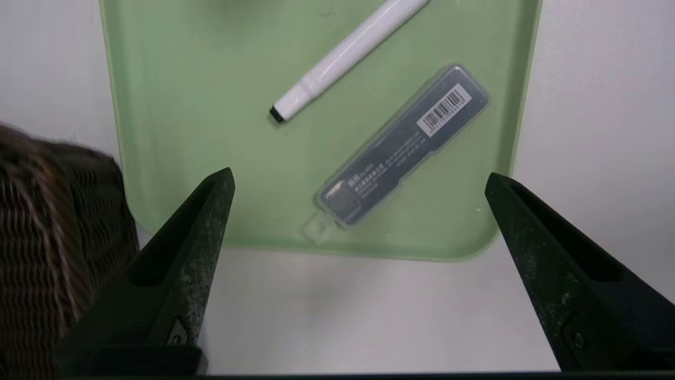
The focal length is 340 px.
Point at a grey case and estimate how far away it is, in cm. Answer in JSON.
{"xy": [403, 144], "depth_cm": 21.8}
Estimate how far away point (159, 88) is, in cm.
24.1
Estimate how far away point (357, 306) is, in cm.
27.2
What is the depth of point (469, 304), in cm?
26.1
